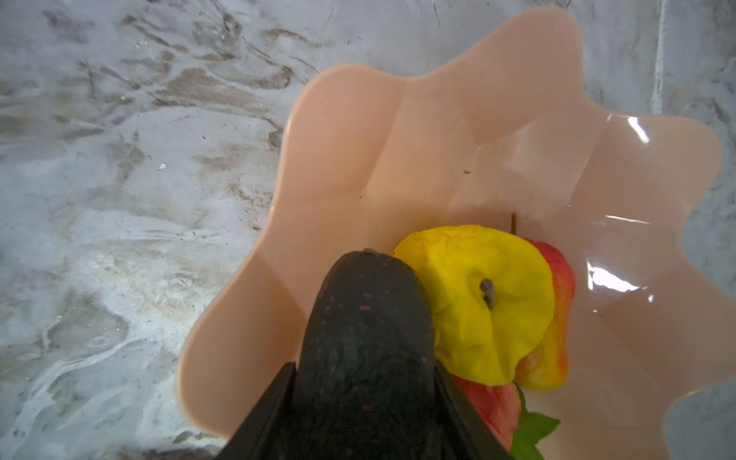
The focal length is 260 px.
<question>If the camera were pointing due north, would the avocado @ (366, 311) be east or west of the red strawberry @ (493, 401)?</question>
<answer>west</answer>
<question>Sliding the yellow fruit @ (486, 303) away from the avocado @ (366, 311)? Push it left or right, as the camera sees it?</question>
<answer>right</answer>
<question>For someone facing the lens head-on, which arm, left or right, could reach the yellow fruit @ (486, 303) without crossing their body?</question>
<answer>left</answer>
